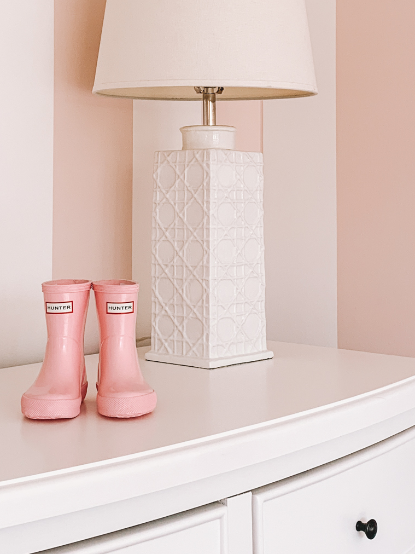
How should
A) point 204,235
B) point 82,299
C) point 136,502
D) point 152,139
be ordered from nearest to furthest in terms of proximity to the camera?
point 136,502 < point 82,299 < point 204,235 < point 152,139

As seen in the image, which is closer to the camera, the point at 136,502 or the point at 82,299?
the point at 136,502

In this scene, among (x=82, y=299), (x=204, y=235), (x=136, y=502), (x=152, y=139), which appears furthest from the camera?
(x=152, y=139)

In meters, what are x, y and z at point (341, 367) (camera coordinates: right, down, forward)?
(0.19, 0.13, 1.35)

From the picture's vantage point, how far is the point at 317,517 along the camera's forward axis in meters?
1.11

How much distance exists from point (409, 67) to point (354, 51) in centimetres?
12

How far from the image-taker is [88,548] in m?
0.88

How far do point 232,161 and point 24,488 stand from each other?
2.21 ft

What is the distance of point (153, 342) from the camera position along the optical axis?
1.42 meters

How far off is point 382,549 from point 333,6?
101 centimetres

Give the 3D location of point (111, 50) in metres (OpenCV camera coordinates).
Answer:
(-0.14, -0.33, 1.32)

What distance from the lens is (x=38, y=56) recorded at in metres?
1.45

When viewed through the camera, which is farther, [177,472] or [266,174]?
[266,174]

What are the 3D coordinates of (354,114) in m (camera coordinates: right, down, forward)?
(0.28, -0.31, 1.74)

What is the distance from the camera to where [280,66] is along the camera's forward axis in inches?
51.0

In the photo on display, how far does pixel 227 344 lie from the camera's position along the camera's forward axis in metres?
1.37

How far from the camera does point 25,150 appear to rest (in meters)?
1.46

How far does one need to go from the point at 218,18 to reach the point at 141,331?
24.7 inches

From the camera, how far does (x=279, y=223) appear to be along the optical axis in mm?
1879

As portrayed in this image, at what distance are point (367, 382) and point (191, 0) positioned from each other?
567 mm

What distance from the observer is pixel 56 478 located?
0.83 m

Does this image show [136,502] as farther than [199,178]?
No
